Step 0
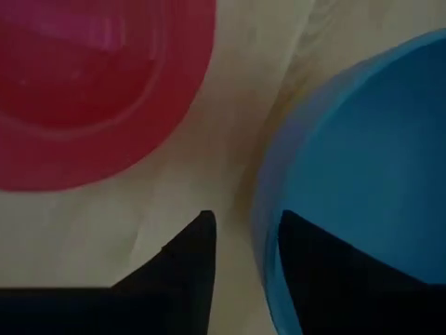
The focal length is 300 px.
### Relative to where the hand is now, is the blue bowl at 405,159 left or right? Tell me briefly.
That's right.

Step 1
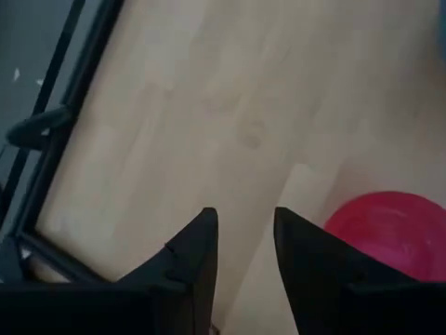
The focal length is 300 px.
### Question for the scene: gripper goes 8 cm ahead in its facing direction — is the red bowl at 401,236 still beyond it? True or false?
True.

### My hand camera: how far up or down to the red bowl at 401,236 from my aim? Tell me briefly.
That's 9.9 cm down, gripper frame.

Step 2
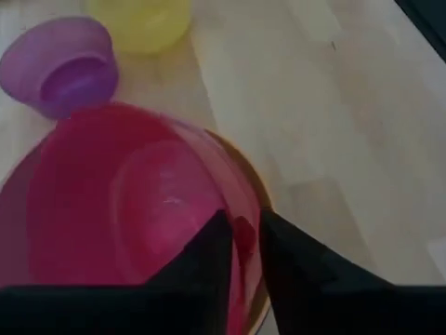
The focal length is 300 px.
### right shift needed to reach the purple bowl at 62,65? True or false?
False.

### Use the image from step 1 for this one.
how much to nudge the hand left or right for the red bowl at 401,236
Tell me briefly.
Looks like 15.8 cm right.

